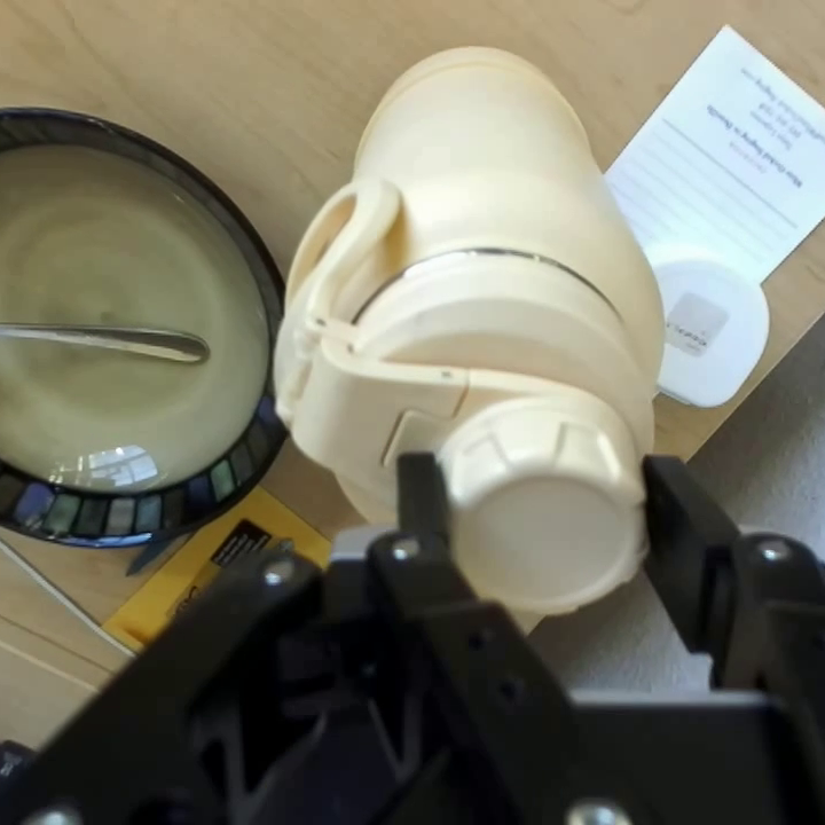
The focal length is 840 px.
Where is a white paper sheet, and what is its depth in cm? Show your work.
Location: (740, 164)
Endpoints: (654, 112), (801, 238)
Apparent size = √((801 - 654)² + (238 - 112)²) = 194 px
Real size ≈ 9.1 cm
Depth = focal length · real size / apparent size = 840 · 9.1 / 194 = 39.4 cm
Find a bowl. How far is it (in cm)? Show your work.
Location: (33, 219)
Endpoints: (54, 110), (64, 543)
Apparent size = √((64 - 54)² + (543 - 110)²) = 433 px
Real size ≈ 19.7 cm
Depth = focal length · real size / apparent size = 840 · 19.7 / 433 = 38.2 cm
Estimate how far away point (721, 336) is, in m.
0.386
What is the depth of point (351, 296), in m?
0.183
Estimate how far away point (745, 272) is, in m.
0.397
